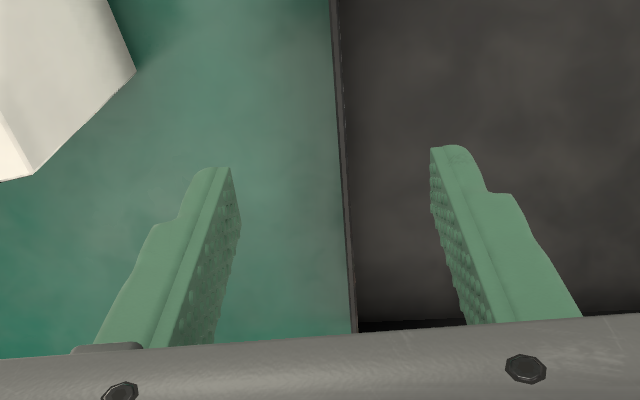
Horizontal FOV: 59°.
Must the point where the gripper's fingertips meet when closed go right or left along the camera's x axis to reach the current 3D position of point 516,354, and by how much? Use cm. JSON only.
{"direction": "right", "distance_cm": 2.1}

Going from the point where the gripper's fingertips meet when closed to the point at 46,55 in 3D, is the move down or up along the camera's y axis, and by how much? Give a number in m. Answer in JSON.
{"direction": "up", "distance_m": 0.052}

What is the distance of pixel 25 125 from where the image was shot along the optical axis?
196 mm

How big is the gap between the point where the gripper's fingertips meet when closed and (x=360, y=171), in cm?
15.9

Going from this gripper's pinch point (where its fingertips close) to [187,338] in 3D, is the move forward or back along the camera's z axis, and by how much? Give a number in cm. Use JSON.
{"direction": "back", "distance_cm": 5.6}

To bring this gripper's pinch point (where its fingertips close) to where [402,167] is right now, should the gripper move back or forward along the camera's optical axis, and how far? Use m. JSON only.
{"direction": "forward", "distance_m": 0.156}

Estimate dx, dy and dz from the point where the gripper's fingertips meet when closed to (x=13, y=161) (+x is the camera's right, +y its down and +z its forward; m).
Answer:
(-0.107, -0.009, 0.029)

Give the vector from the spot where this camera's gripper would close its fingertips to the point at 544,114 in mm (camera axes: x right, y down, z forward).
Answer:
(116, -42, 139)

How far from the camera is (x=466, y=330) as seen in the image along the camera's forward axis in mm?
75

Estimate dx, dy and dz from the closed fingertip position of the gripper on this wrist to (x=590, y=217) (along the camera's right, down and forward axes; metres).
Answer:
(0.155, 0.014, 0.169)

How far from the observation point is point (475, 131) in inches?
12.12

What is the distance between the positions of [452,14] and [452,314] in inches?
7.51

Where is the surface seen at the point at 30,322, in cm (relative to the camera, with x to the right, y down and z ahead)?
(-19.7, 8.3, 38.7)

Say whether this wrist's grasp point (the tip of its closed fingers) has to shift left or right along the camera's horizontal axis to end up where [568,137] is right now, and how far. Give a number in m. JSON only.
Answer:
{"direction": "right", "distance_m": 0.131}

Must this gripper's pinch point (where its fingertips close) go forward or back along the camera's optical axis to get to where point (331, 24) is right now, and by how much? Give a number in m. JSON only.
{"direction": "forward", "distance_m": 0.073}

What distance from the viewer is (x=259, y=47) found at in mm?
292

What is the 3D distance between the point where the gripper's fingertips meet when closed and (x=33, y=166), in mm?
107

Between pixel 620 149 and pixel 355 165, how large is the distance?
5.71 inches

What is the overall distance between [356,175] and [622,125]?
145mm

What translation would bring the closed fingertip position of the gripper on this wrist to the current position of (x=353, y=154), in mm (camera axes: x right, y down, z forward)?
(15, -22, 152)
